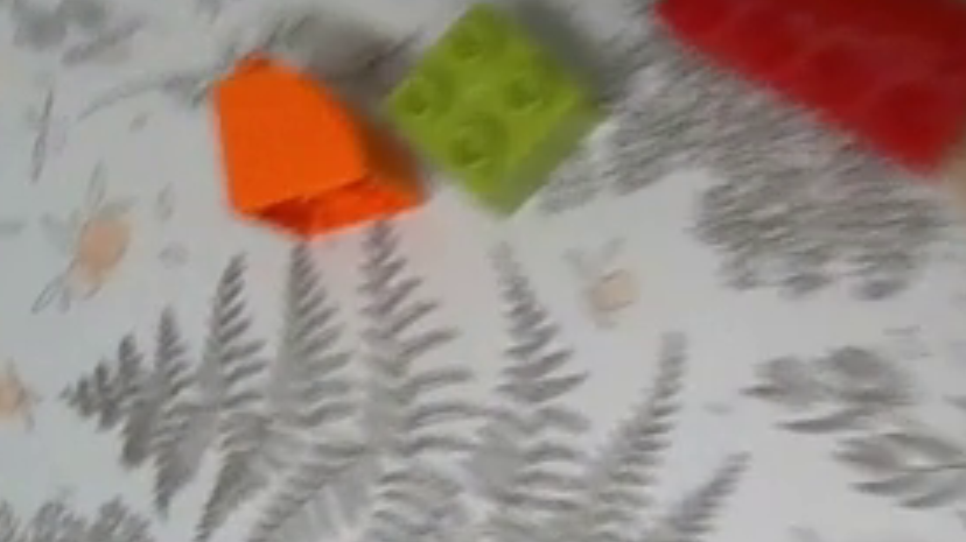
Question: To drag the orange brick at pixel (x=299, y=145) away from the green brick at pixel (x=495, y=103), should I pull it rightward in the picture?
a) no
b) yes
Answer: a

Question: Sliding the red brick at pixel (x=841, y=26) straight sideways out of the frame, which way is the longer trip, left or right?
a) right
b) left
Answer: b

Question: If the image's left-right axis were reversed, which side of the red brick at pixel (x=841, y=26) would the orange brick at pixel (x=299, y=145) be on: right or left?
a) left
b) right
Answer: b

